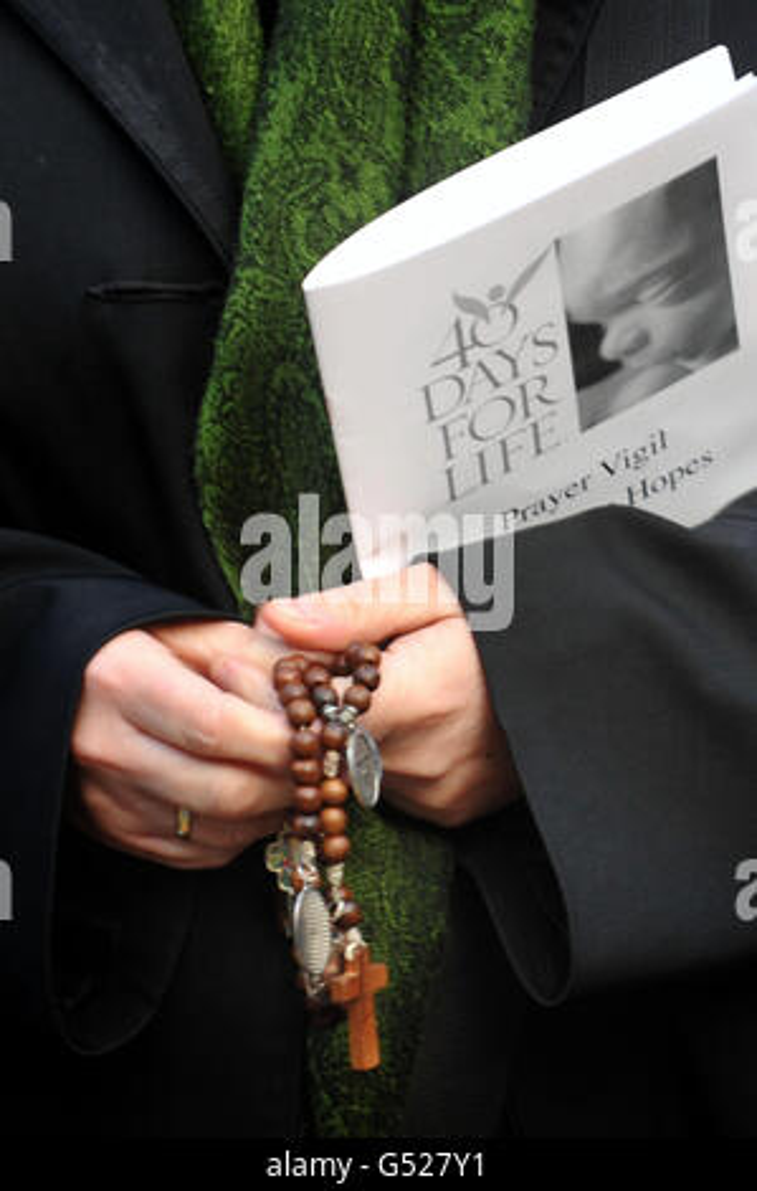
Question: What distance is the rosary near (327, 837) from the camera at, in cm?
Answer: The rosary near (327, 837) sits about 55.1 cm away.

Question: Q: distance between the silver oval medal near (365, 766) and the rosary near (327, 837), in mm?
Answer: Approximately 26 mm.

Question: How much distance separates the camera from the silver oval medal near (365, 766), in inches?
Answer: Somewhere near 21.4 in.

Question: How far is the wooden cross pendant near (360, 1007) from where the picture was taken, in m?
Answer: Roughly 0.577 m.

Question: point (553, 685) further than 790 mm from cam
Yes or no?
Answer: no

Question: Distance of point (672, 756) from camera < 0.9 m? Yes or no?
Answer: yes

